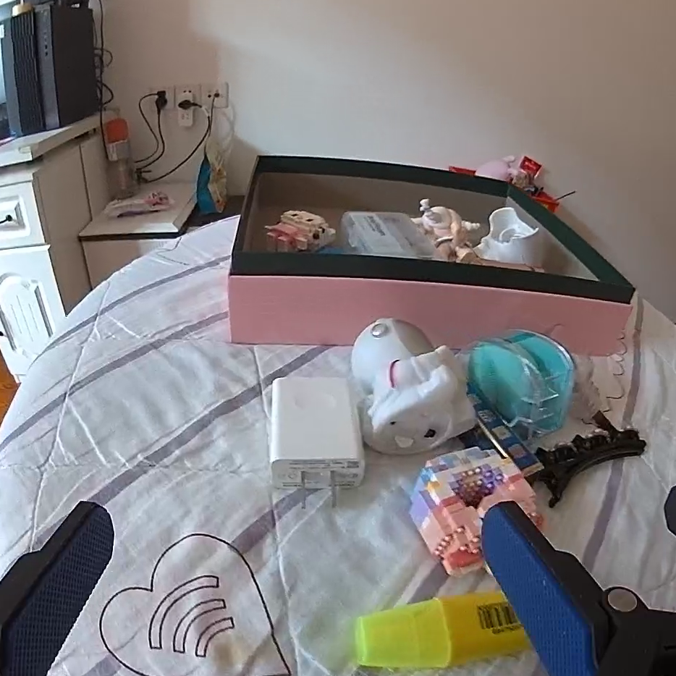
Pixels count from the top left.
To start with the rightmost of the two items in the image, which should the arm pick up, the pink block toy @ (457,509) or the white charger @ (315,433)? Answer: The pink block toy
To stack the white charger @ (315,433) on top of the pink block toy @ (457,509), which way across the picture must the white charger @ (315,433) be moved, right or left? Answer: Right
